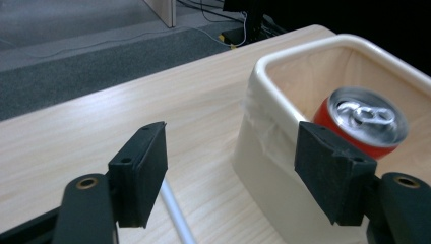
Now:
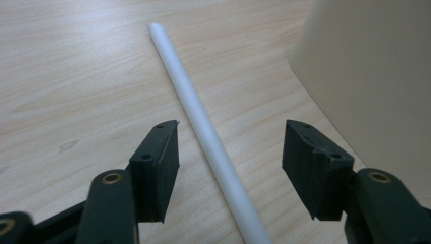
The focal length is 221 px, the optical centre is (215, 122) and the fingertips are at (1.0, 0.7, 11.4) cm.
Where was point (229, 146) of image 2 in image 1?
[194, 229]
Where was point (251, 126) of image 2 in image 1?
[208, 214]
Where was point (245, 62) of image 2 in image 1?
[204, 167]
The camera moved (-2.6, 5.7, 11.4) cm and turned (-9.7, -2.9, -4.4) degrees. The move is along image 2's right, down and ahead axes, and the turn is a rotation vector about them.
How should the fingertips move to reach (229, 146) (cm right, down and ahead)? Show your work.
Match in image 1: (194, 229)
Lens distortion: small
With the camera's turn undone = (194, 229) rotated by (9.7, 2.9, 4.4) degrees = (200, 184)
Shift in y = 184 - 146 = 38 px
Pixels from centre = 184 - 122 = 62 px
Depth = (focal length · move down - pixels from centre · move ahead) / shift = (221 · 5.7 - 62 · 11.4) / 38 = (1259.7 - 706.8) / 38 = 552.9 / 38 = 14.5 cm
Right of the camera = (x - centre x) · depth / focal length = (229 - 215) · 14.5 / 221 = 0.9 cm
Down from the camera = (y - centre y) · depth / focal length = (146 - 122) · 14.5 / 221 = 1.6 cm
Offset = (right, down, depth) - fingertips = (0.9, 1.6, 14.5) - (1.0, 0.7, 11.4) = (-0.1, 0.9, 3.1) cm
Between the fingers? no
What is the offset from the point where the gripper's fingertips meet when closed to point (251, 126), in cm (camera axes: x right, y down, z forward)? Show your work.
Match in image 1: (208, 214)
Lens distortion: small
With the camera's turn undone = (208, 214) rotated by (9.7, 2.9, 4.4) degrees = (214, 172)
Shift in y = 172 - 126 = 46 px
Pixels from centre = 172 - 122 = 50 px
Depth = (focal length · move down - pixels from centre · move ahead) / shift = (221 · 5.7 - 50 · 11.4) / 46 = (1259.7 - 570) / 46 = 689.7 / 46 = 15.0 cm
Right of the camera = (x - centre x) · depth / focal length = (251 - 215) · 15.0 / 221 = 2.4 cm
Down from the camera = (y - centre y) · depth / focal length = (126 - 122) · 15.0 / 221 = 0.3 cm
Offset = (right, down, depth) - fingertips = (2.4, 0.3, 15.0) - (1.0, 0.7, 11.4) = (1.4, -0.4, 3.6) cm
Between the fingers? no
